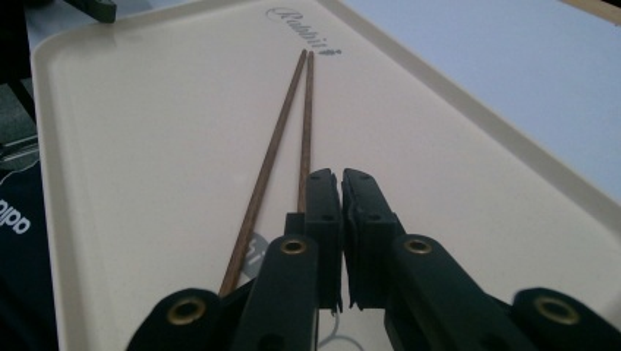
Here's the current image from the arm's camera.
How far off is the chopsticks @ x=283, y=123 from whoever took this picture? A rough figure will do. approx. 221 mm
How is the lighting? Dim and slightly cool
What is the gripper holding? The gripper doesn't appear to be holding anything.
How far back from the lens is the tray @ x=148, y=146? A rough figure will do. approx. 207 mm
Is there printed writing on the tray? Yes, there is grey writing printed on the tray.
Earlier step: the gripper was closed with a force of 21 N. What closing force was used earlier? The gripper was closed with a force of 21 N.
